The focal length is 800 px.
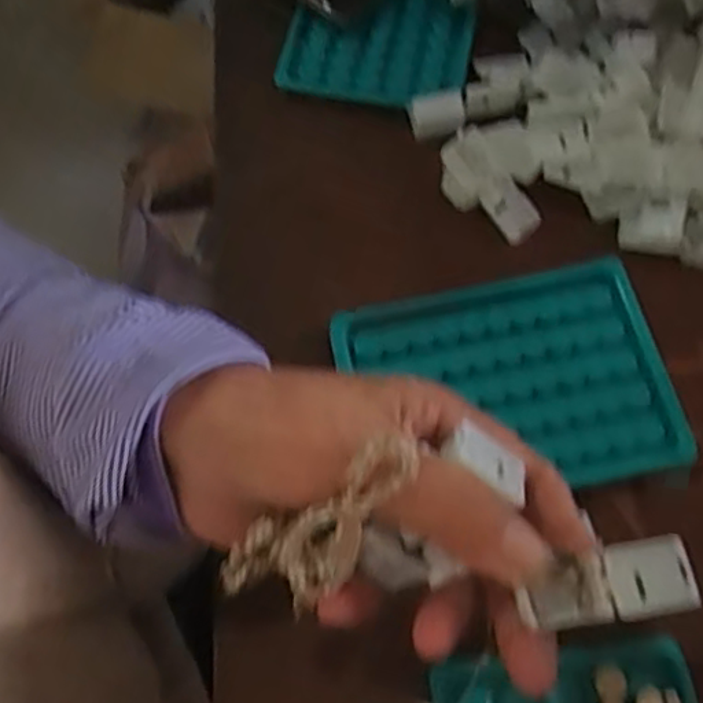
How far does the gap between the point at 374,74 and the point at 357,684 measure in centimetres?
30.8

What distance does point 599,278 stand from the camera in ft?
1.18

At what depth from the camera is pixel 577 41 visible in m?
0.43

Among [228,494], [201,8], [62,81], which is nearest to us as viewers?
[228,494]

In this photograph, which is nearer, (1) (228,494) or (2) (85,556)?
(1) (228,494)

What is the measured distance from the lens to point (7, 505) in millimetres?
276

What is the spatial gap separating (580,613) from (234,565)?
0.355 feet

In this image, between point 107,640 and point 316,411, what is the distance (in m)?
0.17

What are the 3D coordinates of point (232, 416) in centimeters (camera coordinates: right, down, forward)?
(-3.7, 2.0, 25.1)

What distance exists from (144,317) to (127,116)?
149.0 cm

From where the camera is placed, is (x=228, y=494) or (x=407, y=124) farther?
(x=407, y=124)

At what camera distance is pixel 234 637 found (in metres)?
0.31

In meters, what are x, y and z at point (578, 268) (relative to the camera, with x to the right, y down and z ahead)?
(0.103, -0.038, 0.362)

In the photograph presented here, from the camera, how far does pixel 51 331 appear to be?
27.9cm

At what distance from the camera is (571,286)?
0.36 meters

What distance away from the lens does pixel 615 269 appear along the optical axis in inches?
14.00

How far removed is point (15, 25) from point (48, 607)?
1661mm

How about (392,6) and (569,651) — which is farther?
(392,6)

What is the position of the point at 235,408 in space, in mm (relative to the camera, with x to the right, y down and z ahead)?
(-36, 18, 251)

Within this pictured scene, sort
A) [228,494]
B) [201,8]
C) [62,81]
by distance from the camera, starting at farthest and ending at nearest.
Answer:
1. [62,81]
2. [201,8]
3. [228,494]

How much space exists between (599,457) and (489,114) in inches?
7.31

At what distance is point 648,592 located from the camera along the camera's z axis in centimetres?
24.6

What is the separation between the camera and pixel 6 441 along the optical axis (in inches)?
11.26
